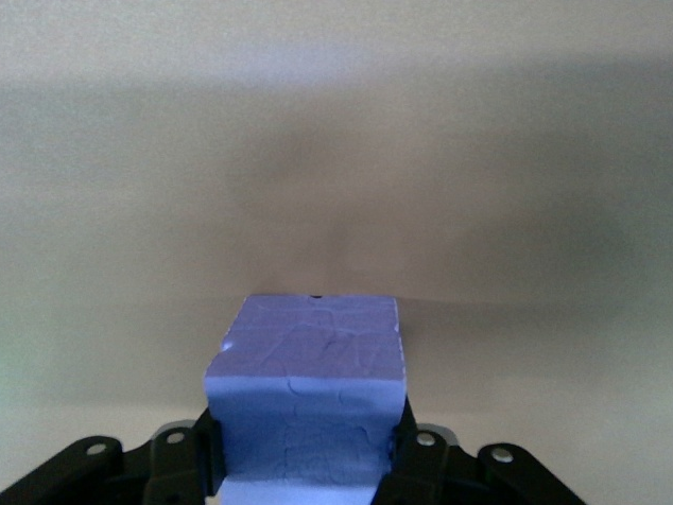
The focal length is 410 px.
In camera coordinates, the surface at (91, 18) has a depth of 12 centimetres.
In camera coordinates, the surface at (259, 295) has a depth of 17 centimetres.
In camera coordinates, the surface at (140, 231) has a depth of 15 centimetres.
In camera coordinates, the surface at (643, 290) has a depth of 16 centimetres.
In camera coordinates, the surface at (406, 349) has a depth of 18 centimetres.
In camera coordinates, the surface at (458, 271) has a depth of 16 centimetres.
